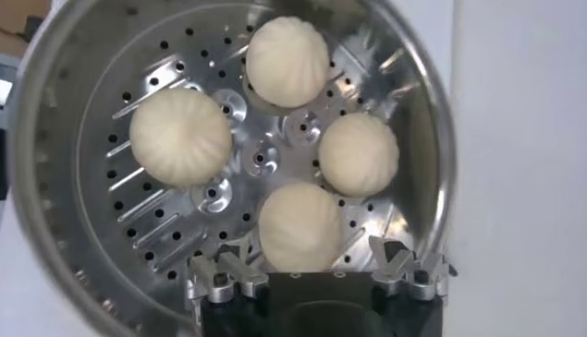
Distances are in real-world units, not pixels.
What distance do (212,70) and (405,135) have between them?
0.593 feet

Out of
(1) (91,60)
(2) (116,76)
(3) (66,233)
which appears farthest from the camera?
(2) (116,76)

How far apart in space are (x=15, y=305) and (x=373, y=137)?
41.6cm

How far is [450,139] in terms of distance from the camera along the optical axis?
239 millimetres

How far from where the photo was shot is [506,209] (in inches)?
16.62

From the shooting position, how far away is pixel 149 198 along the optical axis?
0.794 ft

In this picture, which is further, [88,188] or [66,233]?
[88,188]

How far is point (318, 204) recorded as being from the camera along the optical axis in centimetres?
24.5

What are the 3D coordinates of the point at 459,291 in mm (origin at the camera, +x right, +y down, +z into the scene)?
(242, 179, 437)

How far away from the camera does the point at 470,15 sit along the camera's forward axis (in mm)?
469

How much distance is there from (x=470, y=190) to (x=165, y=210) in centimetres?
40.2

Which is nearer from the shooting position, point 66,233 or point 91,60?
point 66,233

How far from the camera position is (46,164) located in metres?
0.185

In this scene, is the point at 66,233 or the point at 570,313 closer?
the point at 66,233

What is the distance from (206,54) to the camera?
0.269m

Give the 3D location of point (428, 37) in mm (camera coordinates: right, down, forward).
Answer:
(209, -202, 471)

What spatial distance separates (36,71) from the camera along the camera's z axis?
0.173 meters

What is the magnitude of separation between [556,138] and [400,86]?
347mm

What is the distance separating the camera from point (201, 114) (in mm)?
224

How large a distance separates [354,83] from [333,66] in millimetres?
26

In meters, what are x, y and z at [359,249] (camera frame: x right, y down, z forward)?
(0.062, 0.077, 0.288)

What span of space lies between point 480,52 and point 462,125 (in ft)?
0.385

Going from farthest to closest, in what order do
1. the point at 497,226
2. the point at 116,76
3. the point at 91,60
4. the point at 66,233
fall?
the point at 497,226 > the point at 116,76 > the point at 91,60 > the point at 66,233
